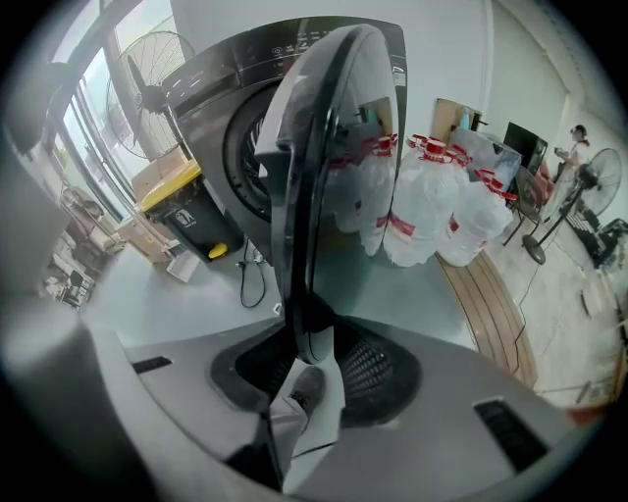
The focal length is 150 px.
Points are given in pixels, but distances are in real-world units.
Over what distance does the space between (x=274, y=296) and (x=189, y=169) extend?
29.67 inches

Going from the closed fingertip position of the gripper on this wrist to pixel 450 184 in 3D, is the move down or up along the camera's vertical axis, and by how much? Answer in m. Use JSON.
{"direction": "up", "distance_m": 0.254}

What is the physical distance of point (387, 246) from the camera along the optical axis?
0.677 meters

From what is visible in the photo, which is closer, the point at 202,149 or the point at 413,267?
the point at 202,149

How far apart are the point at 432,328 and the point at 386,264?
0.371 m

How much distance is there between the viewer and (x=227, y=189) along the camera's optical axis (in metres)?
0.418

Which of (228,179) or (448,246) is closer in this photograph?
(228,179)

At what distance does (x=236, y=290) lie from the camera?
0.747 meters

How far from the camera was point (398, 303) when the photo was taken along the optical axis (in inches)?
23.22

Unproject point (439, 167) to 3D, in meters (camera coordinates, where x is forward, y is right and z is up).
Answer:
(0.373, 0.398, 0.258)

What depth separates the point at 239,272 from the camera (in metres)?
0.821

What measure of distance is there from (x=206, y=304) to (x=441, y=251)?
4.717ft

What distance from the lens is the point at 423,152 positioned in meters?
0.392

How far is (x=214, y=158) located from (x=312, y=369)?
2.641 ft

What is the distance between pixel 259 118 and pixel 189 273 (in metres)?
1.079

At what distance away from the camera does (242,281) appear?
777 mm

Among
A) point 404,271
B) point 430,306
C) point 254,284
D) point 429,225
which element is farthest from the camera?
point 254,284

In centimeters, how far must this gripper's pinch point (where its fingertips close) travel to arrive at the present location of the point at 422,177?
52.3

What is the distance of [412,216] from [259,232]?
597 mm

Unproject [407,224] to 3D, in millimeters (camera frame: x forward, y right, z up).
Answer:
(525, 350, 85)

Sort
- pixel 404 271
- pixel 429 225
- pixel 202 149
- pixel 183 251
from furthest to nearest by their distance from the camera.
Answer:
pixel 183 251, pixel 404 271, pixel 429 225, pixel 202 149

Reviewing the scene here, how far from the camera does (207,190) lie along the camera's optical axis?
2.043ft

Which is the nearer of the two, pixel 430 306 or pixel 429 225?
pixel 429 225

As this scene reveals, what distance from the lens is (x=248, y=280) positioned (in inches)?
30.67

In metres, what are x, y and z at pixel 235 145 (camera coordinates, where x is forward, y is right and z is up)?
(0.334, -0.226, 0.278)

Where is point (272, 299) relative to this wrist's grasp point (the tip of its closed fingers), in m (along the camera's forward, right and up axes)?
(0.591, -0.219, -0.215)

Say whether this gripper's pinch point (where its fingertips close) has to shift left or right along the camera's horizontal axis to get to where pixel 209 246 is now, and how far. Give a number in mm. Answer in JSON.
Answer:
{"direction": "left", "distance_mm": 711}
